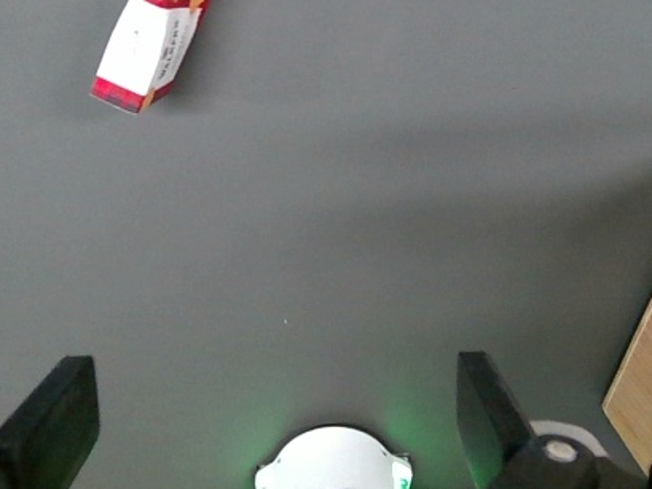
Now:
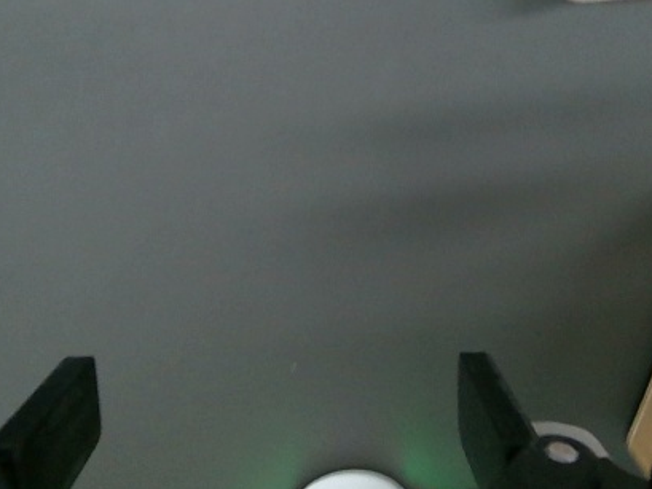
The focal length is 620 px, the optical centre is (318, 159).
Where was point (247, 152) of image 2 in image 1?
[251, 105]
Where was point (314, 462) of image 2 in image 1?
[298, 419]
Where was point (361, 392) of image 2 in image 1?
[349, 349]
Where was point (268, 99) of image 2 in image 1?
[274, 54]
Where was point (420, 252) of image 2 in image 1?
[413, 212]
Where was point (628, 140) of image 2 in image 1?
[618, 112]
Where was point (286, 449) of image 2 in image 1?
[273, 403]
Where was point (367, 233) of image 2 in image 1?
[363, 191]
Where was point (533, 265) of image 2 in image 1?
[521, 230]
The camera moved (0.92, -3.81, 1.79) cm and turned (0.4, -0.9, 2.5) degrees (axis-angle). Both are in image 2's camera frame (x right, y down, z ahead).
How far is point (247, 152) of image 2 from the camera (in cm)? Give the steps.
In image 1: (251, 105)
Lens distortion: small
Corrected for the turn = (251, 105) rotated by (-0.4, 0.9, -2.5) degrees = (259, 112)
Parallax in y = 112 − 152 = -40 px
Pixels from centre = 112 − 159 = -47 px
Depth = (focal length × move down − pixels from centre × move ahead) ÷ parallax = (620 × (-3.81) − (-47) × 1.79) ÷ (-40) = (-2362.2 − (-84.13)) ÷ (-40) = -2278.07 ÷ (-40) = 57.0 cm
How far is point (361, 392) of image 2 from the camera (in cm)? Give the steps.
In image 1: (349, 349)
Lens distortion: small
Corrected for the turn = (349, 349) rotated by (-0.4, 0.9, -2.5) degrees = (367, 352)
Parallax in y = 352 − 392 = -40 px
Pixels from centre = 352 − 159 = 193 px
Depth = (focal length × move down − pixels from centre × move ahead) ÷ parallax = (620 × (-3.81) − 193 × 1.79) ÷ (-40) = (-2362.2 − 345.47) ÷ (-40) = -2707.67 ÷ (-40) = 67.7 cm
